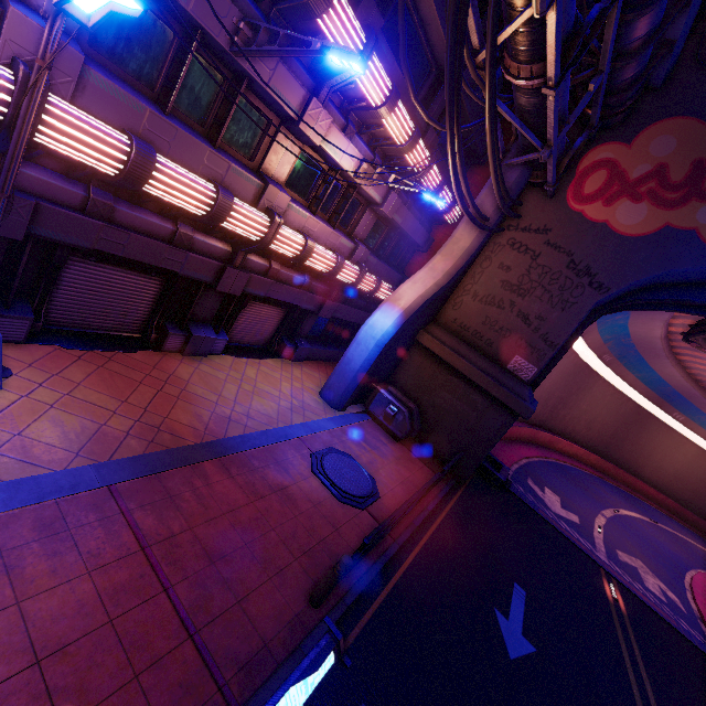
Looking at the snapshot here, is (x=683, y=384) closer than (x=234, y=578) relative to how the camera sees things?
No

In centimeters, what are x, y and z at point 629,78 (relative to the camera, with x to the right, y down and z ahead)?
(829, -822, 1059)

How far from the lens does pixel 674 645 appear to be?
1246 cm

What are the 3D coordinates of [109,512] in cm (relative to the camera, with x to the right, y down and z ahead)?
(-371, 243, 538)

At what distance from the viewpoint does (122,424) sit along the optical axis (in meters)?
6.97

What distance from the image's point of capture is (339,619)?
6.20 m

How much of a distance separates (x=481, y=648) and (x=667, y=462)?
44021 millimetres

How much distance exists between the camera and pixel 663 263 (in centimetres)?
1173

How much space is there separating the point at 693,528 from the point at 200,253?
2148 inches

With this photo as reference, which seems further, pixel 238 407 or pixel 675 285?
pixel 675 285

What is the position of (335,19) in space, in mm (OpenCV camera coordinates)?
(-358, -6986, 7391)

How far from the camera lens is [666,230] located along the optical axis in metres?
11.7

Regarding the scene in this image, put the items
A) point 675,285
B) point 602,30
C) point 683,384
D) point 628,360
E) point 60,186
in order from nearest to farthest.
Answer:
point 60,186
point 602,30
point 675,285
point 628,360
point 683,384

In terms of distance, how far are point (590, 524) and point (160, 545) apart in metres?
22.1

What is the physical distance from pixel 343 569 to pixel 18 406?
6.15 meters

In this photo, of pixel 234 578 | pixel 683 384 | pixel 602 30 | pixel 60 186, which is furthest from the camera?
pixel 683 384

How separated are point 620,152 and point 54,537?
18.2m

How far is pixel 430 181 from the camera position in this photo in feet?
44.6

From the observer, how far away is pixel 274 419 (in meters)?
10.2

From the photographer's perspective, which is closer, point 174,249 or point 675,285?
point 174,249

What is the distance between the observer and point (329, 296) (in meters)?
14.4

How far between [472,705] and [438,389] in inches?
385

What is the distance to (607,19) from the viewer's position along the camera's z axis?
27.8 feet
